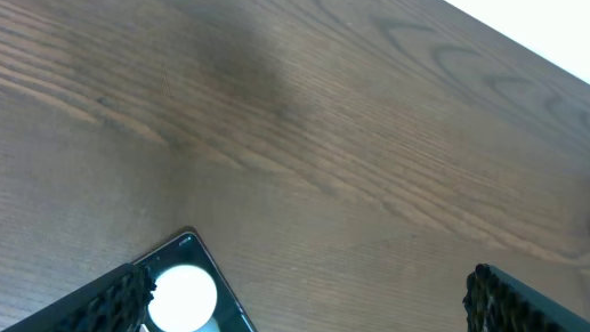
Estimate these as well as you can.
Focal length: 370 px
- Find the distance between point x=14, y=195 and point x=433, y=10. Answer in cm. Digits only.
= 55.3
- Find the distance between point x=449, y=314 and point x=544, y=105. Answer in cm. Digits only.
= 39.5
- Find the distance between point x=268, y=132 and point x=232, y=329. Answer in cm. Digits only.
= 19.1
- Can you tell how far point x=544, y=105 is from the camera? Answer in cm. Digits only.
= 59.1
